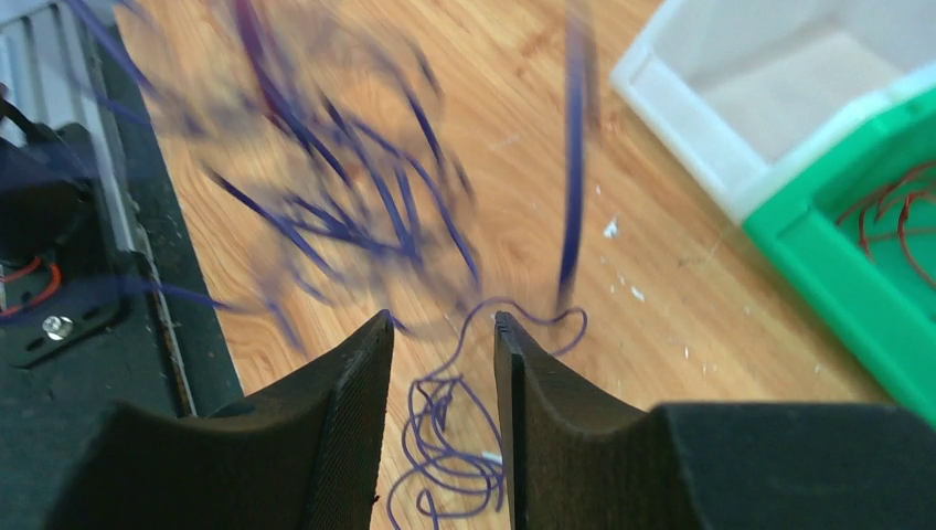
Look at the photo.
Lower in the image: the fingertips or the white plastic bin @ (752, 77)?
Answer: the fingertips
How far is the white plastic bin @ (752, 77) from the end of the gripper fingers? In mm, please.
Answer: 289 millimetres
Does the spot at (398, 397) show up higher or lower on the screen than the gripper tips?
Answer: lower
